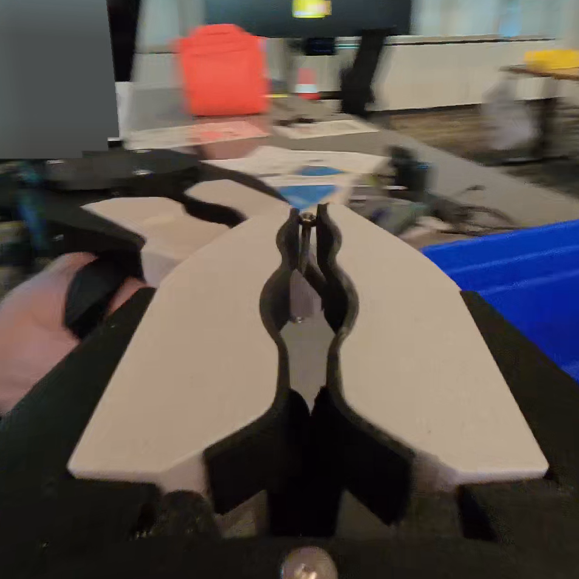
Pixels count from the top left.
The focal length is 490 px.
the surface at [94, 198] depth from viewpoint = 18 cm
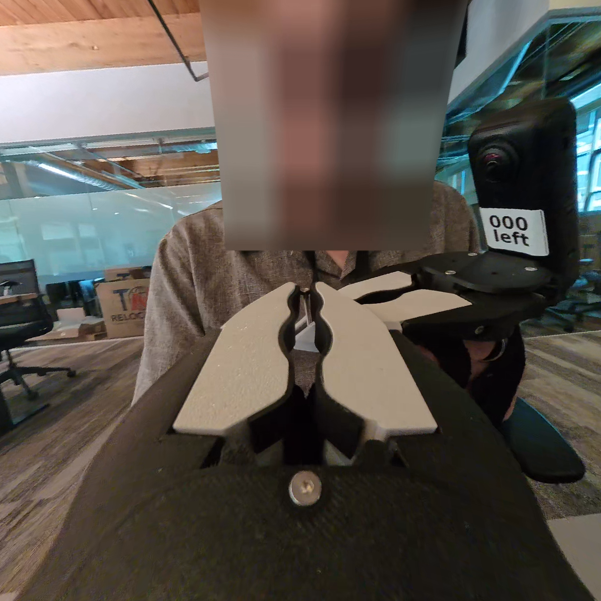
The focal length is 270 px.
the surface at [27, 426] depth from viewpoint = 178 cm
